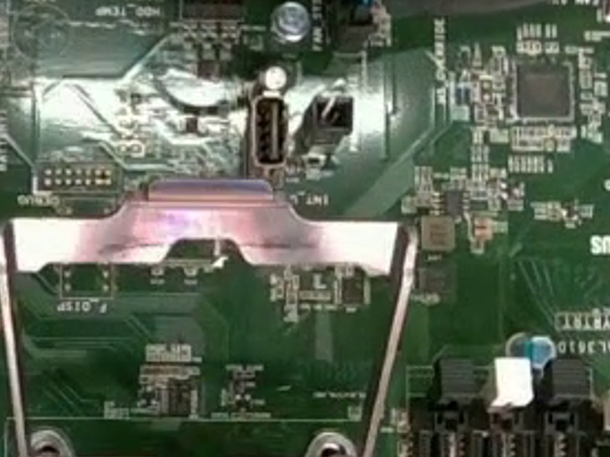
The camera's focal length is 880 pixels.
- the cpu cover at pixel (x=209, y=222) depth: 125 millimeters.
- camera range to the point at (x=580, y=21): 198 millimeters.
- Distance (the cpu cover at pixel (x=209, y=222), the point at (x=546, y=254)): 87 millimeters.
- depth of the point at (x=491, y=302): 183 millimeters.
- depth at the point at (x=174, y=433): 167 millimeters.
- Euclidean the point at (x=491, y=302)–the point at (x=271, y=160): 53 millimeters.
- the point at (x=566, y=447) range from camera: 174 millimeters.
- the point at (x=546, y=254) depth: 187 millimeters.
